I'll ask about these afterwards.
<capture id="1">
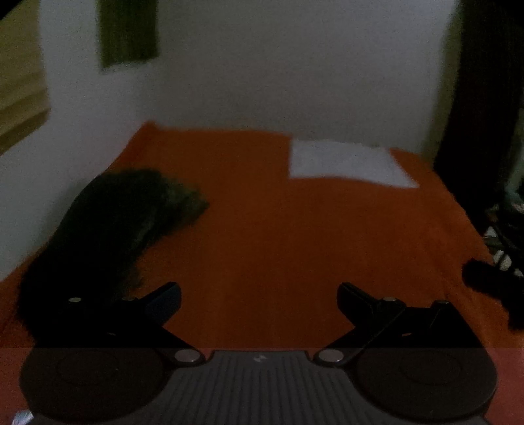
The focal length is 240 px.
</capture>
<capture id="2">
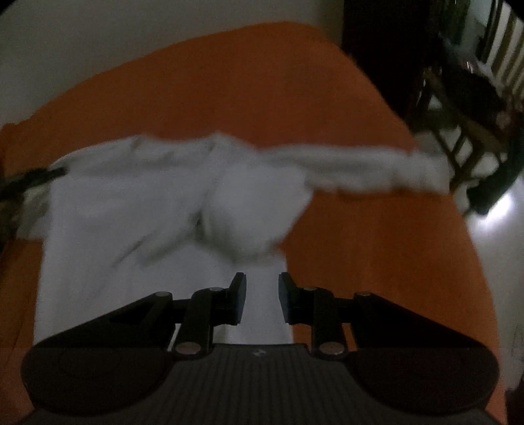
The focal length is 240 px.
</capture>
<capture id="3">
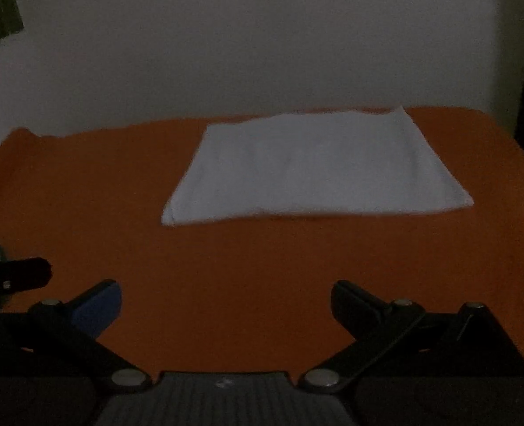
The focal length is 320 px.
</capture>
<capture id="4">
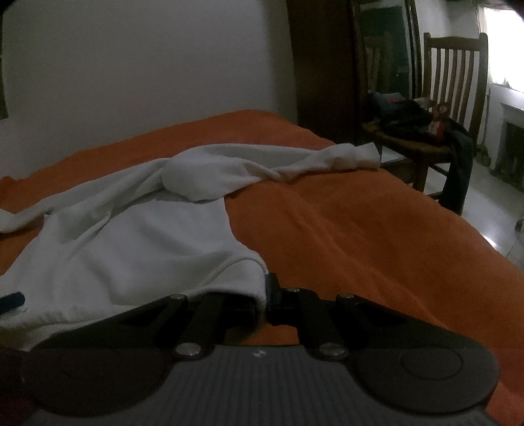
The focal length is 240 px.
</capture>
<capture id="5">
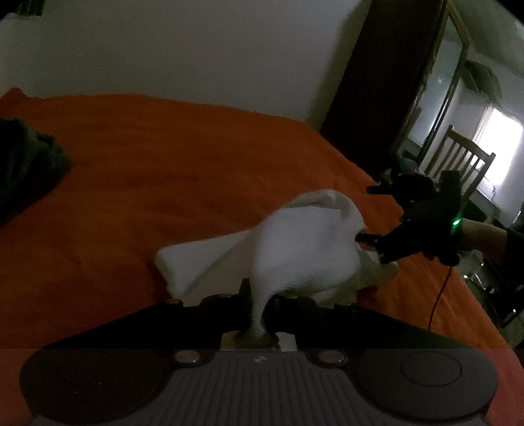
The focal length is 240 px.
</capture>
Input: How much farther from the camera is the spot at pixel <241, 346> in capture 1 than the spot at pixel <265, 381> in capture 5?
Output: 36.3cm
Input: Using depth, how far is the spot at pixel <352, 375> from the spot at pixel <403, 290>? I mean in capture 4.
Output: 20.0cm
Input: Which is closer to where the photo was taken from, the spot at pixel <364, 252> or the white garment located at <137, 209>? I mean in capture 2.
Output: The spot at pixel <364, 252>
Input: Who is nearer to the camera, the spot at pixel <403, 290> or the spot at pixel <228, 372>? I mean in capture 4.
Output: The spot at pixel <228, 372>
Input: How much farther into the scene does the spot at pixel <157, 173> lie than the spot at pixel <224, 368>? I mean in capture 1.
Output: 57.9cm
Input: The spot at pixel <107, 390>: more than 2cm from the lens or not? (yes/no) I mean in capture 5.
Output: Yes
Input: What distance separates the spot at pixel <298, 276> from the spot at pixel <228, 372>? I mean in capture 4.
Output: 20.5cm
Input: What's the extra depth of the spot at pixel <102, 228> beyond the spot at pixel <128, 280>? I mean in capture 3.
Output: 8.8cm
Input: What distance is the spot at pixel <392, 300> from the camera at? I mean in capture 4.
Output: 19.6cm
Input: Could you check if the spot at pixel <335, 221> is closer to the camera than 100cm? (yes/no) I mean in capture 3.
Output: Yes
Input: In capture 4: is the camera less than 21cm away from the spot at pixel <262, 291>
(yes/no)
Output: Yes
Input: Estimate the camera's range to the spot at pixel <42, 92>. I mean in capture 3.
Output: 95.2cm
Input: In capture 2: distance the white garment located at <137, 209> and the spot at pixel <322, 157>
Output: 29.0cm
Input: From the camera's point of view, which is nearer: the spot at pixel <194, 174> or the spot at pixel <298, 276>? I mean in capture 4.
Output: The spot at pixel <298, 276>
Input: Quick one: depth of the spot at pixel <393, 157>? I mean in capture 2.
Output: 32.8cm
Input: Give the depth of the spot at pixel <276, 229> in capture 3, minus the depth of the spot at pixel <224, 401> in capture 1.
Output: 45.3cm
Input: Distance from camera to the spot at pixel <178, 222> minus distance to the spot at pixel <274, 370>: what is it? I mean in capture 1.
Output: 55.6cm
